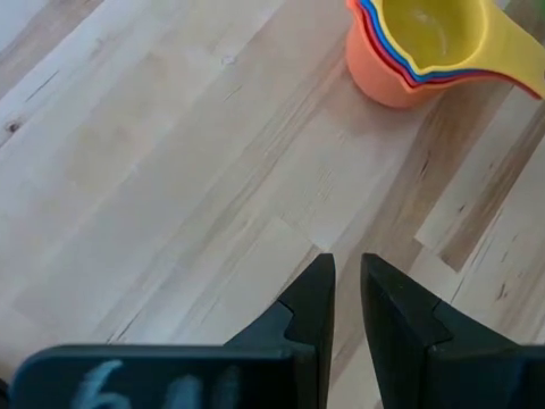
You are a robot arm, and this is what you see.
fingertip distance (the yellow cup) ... 20.9 cm
